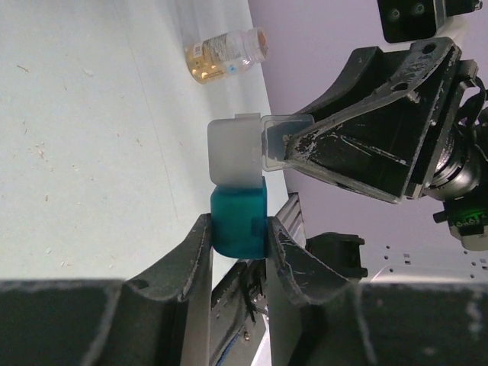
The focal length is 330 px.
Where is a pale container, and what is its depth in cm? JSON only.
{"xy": [226, 56], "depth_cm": 39.1}
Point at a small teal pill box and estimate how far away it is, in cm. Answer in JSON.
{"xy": [237, 218], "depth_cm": 12.5}
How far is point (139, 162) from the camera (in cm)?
29.9
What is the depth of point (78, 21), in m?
0.26
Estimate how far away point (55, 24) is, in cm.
23.5
